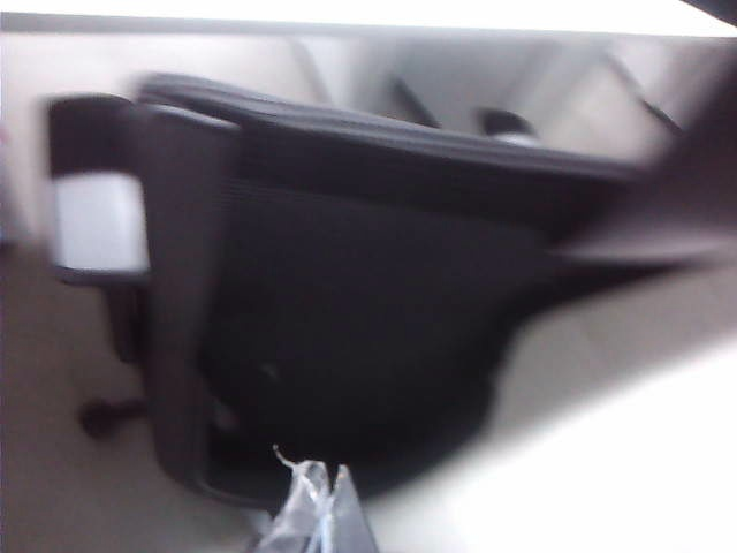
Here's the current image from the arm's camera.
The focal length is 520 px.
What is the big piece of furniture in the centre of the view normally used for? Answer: Sitting on
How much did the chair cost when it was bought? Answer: The photo can't show what the chair cost.
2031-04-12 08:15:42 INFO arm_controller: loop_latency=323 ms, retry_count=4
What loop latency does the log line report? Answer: The log line reports a loop latency of 323 ms.
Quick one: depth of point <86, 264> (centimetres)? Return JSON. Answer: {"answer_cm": 48}
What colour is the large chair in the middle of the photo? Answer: Black
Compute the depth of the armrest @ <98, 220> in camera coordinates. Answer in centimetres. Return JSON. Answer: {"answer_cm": 50}
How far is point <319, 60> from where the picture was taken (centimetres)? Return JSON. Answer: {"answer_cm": 158}
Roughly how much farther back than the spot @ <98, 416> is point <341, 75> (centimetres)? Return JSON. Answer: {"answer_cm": 53}
